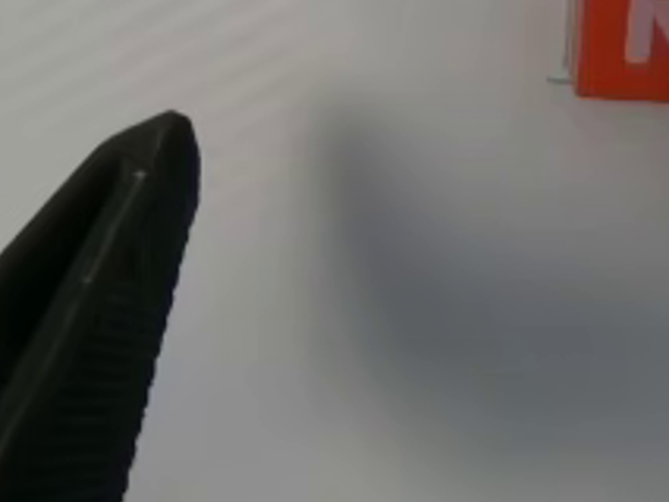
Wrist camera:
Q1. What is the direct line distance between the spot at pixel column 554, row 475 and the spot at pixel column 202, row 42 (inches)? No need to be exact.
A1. 4 inches

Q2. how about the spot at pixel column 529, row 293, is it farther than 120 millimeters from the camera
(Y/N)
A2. Y

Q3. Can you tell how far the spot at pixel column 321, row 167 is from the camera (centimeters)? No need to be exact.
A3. 17 centimeters

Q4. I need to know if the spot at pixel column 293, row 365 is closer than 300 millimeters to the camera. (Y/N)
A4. Y

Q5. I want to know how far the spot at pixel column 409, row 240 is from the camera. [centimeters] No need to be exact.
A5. 18 centimeters

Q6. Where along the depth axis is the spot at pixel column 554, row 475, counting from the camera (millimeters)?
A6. 190 millimeters

